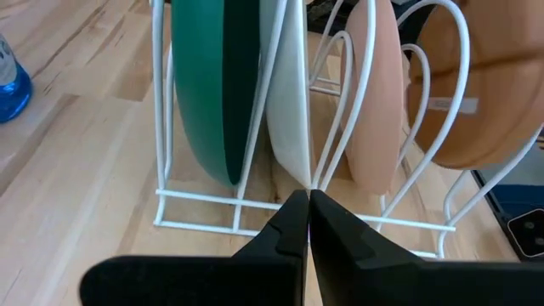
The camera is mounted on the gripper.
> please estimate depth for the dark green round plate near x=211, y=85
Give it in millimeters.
156 mm.
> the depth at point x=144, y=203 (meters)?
0.268 m.
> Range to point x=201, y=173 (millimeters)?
305 mm.
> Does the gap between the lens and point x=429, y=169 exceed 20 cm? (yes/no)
Yes.
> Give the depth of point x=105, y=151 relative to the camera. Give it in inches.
11.6 in.
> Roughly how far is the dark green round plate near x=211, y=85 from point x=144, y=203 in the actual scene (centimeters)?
16.8 cm.
